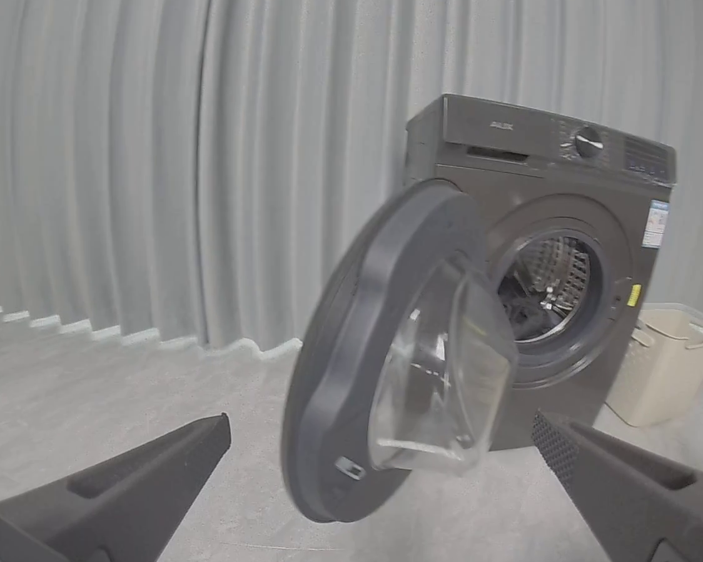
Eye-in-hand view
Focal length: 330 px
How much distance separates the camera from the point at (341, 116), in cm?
96.8 centimeters.

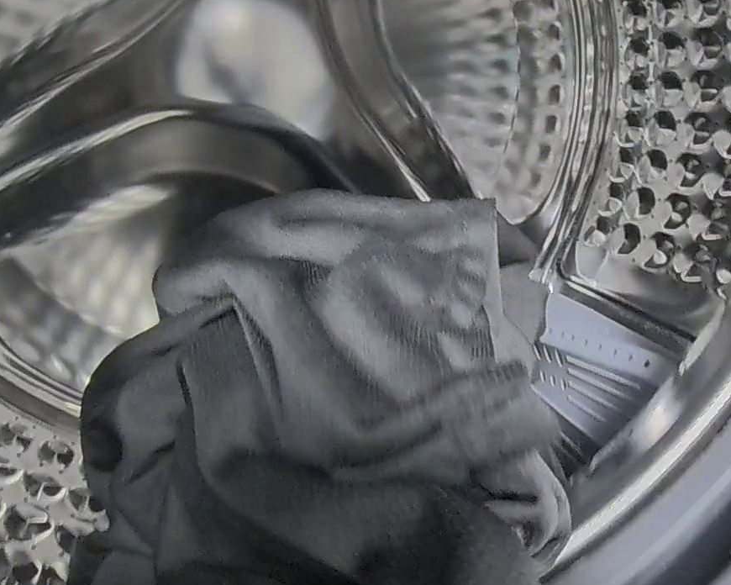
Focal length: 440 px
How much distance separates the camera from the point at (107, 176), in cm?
20.8 centimeters.

